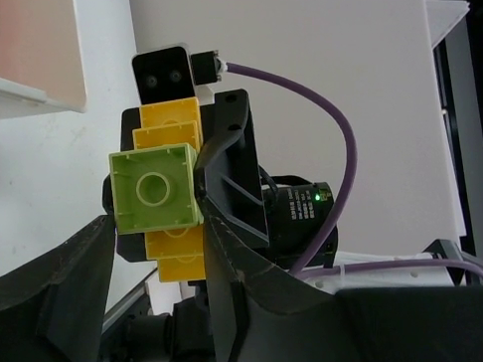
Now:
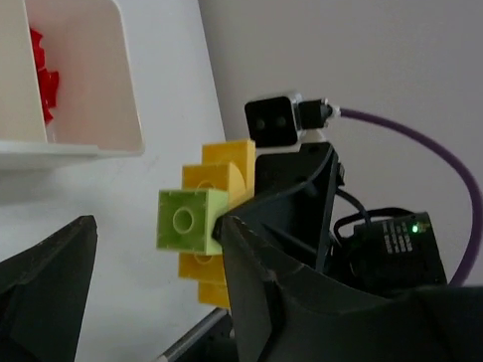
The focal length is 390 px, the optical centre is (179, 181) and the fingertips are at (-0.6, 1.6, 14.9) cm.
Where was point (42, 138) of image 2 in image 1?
out of view
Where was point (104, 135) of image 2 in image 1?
[46, 84]
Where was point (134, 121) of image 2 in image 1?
[79, 73]
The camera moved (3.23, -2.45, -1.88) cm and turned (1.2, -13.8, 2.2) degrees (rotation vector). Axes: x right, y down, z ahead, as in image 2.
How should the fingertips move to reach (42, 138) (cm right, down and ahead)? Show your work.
In image 1: out of view, so can't triangulate
Estimated depth: about 26.7 cm
Right of the camera = (x - centre x) * depth / focal length = (42 - 179) * 26.7 / 390 = -9.4 cm
Down from the camera = (y - centre y) * depth / focal length = (138 - 181) * 26.7 / 390 = -2.9 cm
From the fingertips = (right, down, depth) - fingertips = (-9.4, -2.9, 26.7) - (-0.6, 1.6, 14.9) = (-8.8, -4.5, 11.8) cm
Between the fingers? no
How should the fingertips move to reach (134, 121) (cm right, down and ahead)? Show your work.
In image 1: (79, 73)
Lens distortion: small
Without the rotation = (79, 73) rotated by (-1.2, 13.8, -2.2) degrees = (172, 87)
Disparity in x = 172 - 134 = 38 px
Pixels from centre = 172 - 179 = -7 px
Depth = (focal length * move right - pixels from centre * move ahead) / disparity = (390 * 3.23 - (-7) * (-1.88)) / 38 = (1259.7 - 13.16) / 38 = 1246.54 / 38 = 32.8 cm
Right of the camera = (x - centre x) * depth / focal length = (134 - 179) * 32.8 / 390 = -3.8 cm
Down from the camera = (y - centre y) * depth / focal length = (121 - 181) * 32.8 / 390 = -5.0 cm
From the fingertips = (right, down, depth) - fingertips = (-3.8, -5.0, 32.8) - (-0.6, 1.6, 14.9) = (-3.2, -6.6, 17.9) cm
Between the fingers? no
